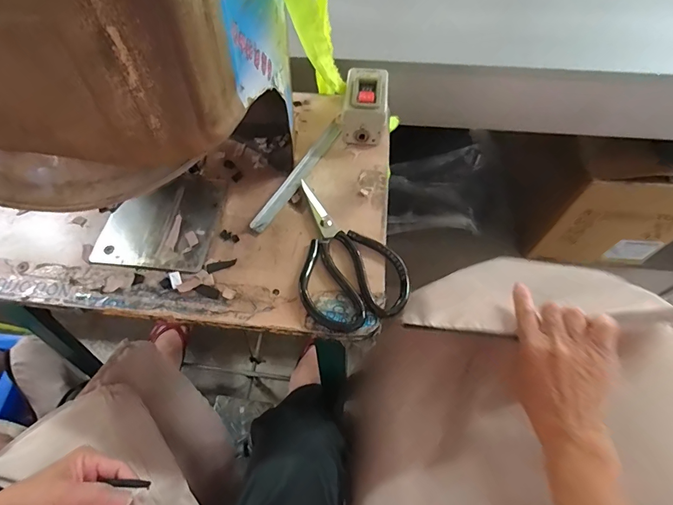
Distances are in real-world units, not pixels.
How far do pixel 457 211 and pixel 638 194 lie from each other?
336 mm

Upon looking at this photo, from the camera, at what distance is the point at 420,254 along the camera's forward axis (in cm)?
109.0

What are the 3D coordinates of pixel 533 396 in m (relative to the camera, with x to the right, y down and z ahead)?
(0.185, 0.137, 0.398)

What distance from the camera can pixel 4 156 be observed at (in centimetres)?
24.6

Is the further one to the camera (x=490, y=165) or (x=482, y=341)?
(x=490, y=165)

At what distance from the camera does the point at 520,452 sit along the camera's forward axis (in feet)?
1.39

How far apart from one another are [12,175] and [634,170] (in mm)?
945

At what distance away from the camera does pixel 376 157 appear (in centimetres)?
50.1

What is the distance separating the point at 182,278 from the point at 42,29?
270 millimetres

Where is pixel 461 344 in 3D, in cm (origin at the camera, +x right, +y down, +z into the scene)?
(15.4, 11.5, 51.9)

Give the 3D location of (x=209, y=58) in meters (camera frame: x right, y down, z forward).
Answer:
(-0.066, -0.100, 0.205)

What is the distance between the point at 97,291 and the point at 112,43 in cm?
29.8

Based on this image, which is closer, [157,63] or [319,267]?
[157,63]

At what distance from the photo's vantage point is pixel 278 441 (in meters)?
0.49

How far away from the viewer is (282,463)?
0.45 meters

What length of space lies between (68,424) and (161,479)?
128 millimetres

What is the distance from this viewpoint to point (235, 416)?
0.89 m

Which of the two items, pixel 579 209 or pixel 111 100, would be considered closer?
pixel 111 100

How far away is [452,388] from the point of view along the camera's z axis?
1.638 feet

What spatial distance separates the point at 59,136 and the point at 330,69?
0.29 metres

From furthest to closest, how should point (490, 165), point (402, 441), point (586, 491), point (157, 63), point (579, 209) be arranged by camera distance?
point (490, 165), point (579, 209), point (402, 441), point (586, 491), point (157, 63)

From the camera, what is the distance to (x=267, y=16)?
0.972ft

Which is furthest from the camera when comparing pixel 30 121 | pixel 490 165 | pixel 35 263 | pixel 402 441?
pixel 490 165
